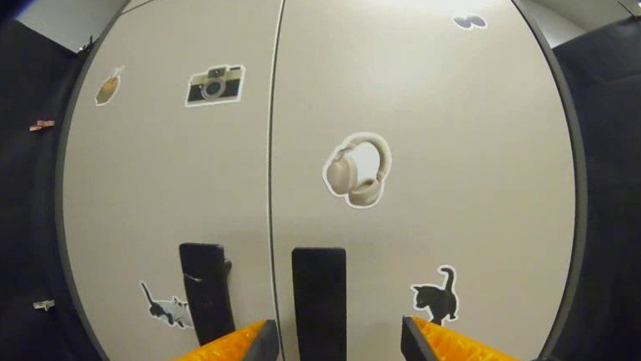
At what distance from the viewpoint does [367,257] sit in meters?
0.163

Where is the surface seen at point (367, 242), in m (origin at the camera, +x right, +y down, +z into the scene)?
(0.030, 0.045, 0.164)

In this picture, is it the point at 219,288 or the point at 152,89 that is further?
the point at 152,89

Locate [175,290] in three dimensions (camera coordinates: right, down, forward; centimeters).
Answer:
(-11.6, 9.4, 17.0)

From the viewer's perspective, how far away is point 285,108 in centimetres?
17.8

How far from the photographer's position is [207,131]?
181 mm

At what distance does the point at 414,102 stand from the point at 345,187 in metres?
0.084

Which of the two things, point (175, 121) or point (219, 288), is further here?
point (175, 121)

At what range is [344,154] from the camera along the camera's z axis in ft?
0.562

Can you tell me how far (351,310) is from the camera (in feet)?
0.523

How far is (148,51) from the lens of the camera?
19.6cm

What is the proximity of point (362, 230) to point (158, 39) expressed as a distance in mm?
281

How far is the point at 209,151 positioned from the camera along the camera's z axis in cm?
17.9

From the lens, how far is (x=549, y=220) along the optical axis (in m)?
0.152

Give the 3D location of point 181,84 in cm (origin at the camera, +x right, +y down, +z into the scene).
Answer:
(-11.6, -9.3, 18.8)

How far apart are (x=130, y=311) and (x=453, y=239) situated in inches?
11.25

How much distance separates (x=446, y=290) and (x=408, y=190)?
0.280 ft

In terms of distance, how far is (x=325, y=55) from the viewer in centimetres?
18.1

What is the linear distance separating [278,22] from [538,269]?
315 mm

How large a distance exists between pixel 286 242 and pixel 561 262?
230mm
